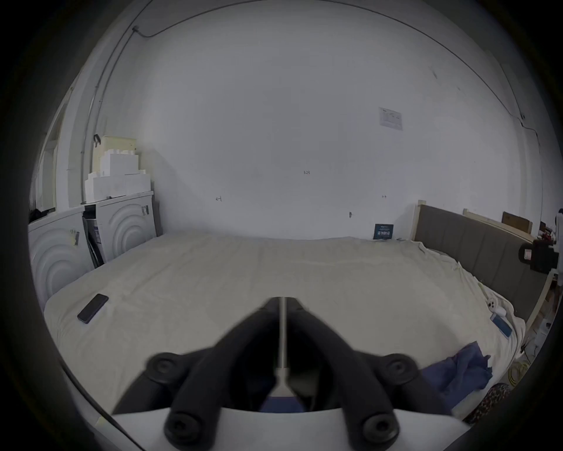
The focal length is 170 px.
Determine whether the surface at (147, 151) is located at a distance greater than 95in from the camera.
no

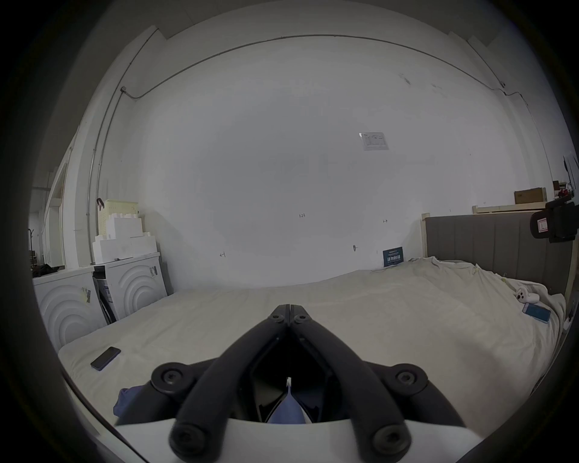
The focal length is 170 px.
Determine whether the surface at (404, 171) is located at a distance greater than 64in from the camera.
no

